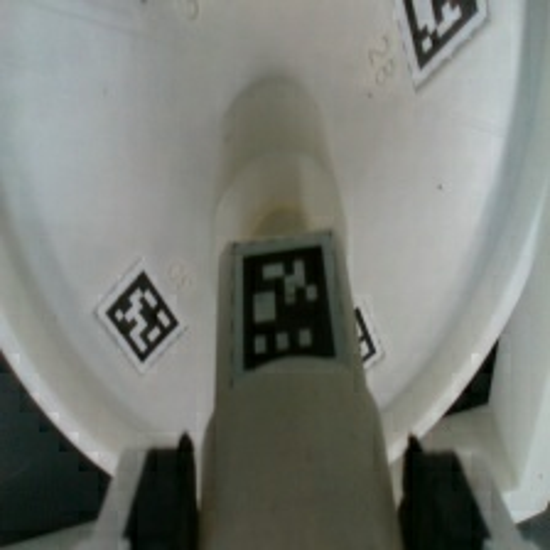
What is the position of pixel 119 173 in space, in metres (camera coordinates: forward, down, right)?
(0.133, -0.019, -0.054)

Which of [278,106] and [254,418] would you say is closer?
[254,418]

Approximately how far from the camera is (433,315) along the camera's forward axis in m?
0.171

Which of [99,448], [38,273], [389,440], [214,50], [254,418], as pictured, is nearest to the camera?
[254,418]

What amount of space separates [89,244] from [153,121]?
0.038 m

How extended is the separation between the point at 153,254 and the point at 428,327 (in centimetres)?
11.9

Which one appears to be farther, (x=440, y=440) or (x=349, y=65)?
(x=440, y=440)

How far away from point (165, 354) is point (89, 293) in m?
0.033

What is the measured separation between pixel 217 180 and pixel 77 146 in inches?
1.79

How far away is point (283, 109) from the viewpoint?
0.121m

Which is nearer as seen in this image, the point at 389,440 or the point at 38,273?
the point at 38,273

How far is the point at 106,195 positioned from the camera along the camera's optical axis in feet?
0.444

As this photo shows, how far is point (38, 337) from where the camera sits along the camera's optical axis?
0.144 metres

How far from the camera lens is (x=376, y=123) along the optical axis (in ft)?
0.446

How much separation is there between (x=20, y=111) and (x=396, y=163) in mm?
125

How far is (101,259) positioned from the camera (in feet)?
0.474

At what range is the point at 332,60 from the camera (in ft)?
0.413

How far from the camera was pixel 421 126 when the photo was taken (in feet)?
0.452

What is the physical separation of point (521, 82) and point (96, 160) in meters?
0.145

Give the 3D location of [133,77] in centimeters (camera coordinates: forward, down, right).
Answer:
(12.1, -3.4, -4.5)

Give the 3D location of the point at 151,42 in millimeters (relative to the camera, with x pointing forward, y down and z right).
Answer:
(118, -39, -39)

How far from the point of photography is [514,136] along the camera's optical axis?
0.464ft

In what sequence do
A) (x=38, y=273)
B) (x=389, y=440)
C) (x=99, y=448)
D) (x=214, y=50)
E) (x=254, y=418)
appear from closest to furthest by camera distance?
1. (x=254, y=418)
2. (x=214, y=50)
3. (x=38, y=273)
4. (x=99, y=448)
5. (x=389, y=440)
